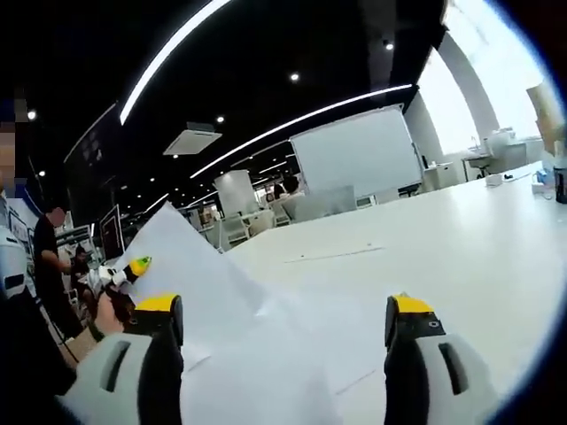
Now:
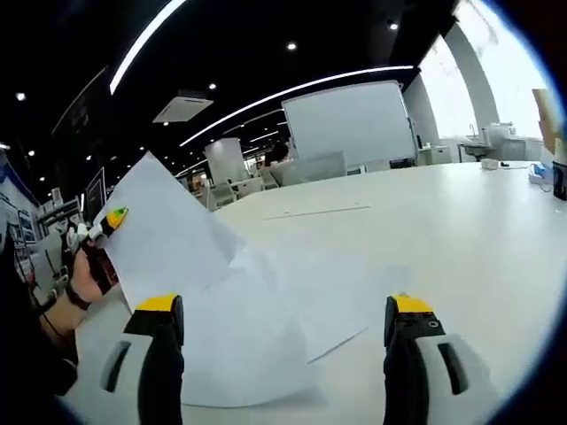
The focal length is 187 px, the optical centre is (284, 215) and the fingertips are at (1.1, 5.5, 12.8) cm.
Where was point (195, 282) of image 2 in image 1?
[222, 332]
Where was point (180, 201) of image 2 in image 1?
[201, 250]
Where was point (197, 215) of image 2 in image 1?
[218, 264]
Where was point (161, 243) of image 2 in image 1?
[188, 292]
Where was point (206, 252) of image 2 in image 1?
[233, 304]
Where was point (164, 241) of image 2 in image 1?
[190, 291]
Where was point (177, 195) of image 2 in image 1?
[197, 244]
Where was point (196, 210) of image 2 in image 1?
[217, 259]
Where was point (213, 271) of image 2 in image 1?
[239, 322]
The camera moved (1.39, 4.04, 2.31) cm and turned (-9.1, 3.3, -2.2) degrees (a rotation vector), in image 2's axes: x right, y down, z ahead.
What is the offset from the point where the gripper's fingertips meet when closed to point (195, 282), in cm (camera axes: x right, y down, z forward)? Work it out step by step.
Same point in image 1: (222, 332)
Lens distortion: significant, but it mostly cancels in the depth
With the camera's turn undone = (222, 332) rotated by (9.1, -3.3, 2.2) degrees = (212, 294)
Shift in x = 212 - 195 = 17 px
Pixels from centre = 212 - 284 = -72 px
Depth = (focal length * move right - pixels from centre * move ahead) / shift = (187 * 1.39 - (-72) * 2.31) / 17 = (259.93 - (-166.32)) / 17 = 426.25 / 17 = 25.1 cm
Right of the camera ~ -13.7 cm
Down from the camera ~ 10.5 cm
From the fingertips = (right, down, depth) - fingertips = (-13.7, 10.5, 25.1) - (1.1, 5.5, 12.8) = (-14.8, 5.0, 12.3) cm
Between the fingers? no
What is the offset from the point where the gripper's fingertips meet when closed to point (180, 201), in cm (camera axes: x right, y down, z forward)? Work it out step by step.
Same point in image 1: (201, 250)
Lens distortion: too large to triangulate
Depth by eye ~ 28.1 cm
Right of the camera ~ -17.6 cm
Down from the camera ~ -2.3 cm
From the fingertips = (right, down, depth) - fingertips = (-17.6, -2.3, 28.1) - (1.1, 5.5, 12.8) = (-18.7, -7.8, 15.3) cm
Between the fingers? no
